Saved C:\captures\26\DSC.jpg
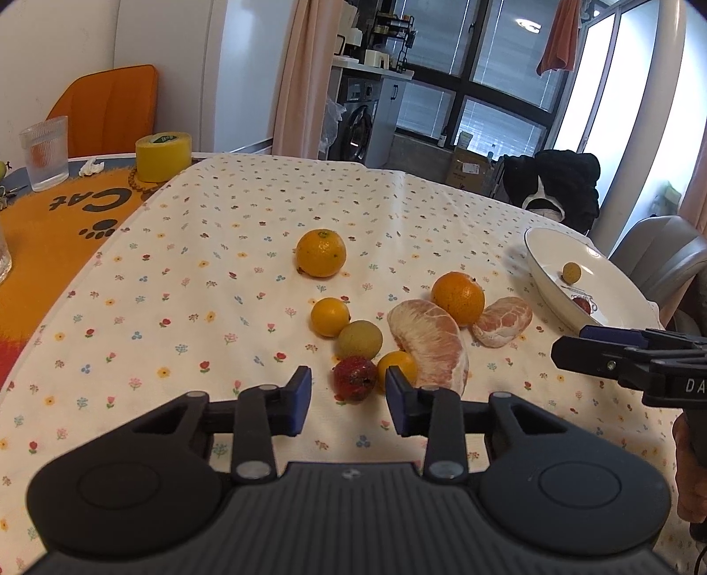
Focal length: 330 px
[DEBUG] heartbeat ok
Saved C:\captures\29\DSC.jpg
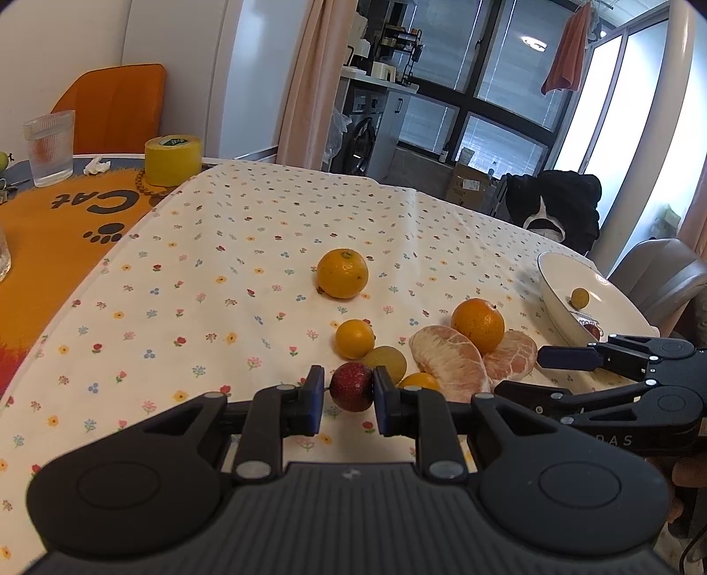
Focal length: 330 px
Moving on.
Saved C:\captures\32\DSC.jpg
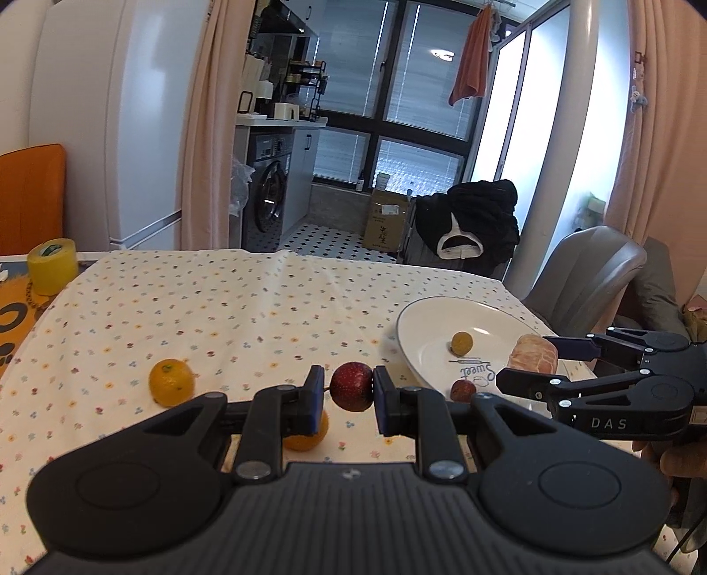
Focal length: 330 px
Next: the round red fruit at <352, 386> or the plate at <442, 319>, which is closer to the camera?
The round red fruit.
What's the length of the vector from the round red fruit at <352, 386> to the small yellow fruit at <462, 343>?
10 in.
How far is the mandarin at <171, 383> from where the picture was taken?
9 in.
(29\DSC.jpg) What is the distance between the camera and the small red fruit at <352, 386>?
5 in.
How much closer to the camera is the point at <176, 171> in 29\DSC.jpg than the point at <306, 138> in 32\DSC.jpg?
74 in.
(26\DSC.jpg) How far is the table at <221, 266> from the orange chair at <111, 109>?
37 in.
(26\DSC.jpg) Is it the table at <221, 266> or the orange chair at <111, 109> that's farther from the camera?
The orange chair.
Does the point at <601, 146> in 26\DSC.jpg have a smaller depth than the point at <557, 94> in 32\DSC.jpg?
No.
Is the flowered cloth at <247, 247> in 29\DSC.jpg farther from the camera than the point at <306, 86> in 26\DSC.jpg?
No.
